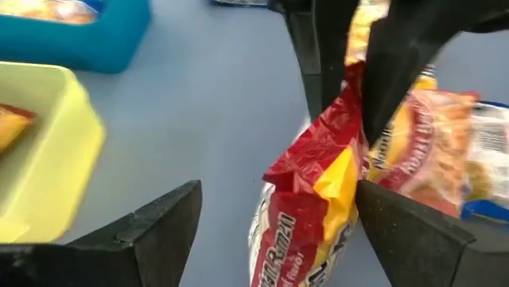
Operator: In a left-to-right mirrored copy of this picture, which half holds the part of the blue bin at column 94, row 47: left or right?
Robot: Right.
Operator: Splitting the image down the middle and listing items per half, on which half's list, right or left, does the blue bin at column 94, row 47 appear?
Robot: Left.
